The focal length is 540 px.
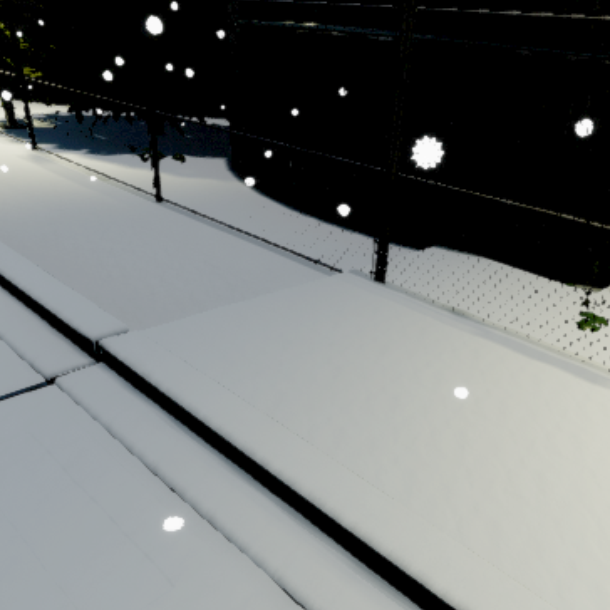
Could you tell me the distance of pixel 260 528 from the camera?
3.25 metres

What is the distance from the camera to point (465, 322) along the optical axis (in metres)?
5.69

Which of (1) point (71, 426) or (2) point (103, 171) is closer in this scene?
(1) point (71, 426)

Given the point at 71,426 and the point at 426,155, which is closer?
the point at 426,155

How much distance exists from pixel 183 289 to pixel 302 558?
4419 millimetres

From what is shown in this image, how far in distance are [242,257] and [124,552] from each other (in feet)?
16.3

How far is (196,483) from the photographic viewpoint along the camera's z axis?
361 centimetres

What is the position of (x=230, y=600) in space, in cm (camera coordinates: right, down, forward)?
(-39, 161, 287)

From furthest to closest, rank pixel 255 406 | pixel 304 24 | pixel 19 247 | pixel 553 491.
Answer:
pixel 304 24 → pixel 19 247 → pixel 255 406 → pixel 553 491

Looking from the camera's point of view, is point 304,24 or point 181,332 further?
point 304,24

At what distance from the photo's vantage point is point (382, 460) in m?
3.55

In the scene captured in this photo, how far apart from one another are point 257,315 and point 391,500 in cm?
284

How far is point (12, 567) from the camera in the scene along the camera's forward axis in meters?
3.12

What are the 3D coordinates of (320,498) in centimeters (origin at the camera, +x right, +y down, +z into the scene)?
(11, 118, 318)

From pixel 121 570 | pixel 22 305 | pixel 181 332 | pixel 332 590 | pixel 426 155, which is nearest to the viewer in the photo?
pixel 426 155

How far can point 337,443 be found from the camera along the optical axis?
3.73 m

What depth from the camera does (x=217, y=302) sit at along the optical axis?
21.3ft

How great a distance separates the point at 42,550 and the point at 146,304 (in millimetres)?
3813

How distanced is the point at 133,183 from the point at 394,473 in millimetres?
9361

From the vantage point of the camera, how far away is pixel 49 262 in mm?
7917

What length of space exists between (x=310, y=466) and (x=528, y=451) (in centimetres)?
160

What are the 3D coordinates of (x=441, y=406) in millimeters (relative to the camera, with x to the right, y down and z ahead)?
(1117, 829, 4162)

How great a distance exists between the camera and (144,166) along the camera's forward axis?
12846 mm
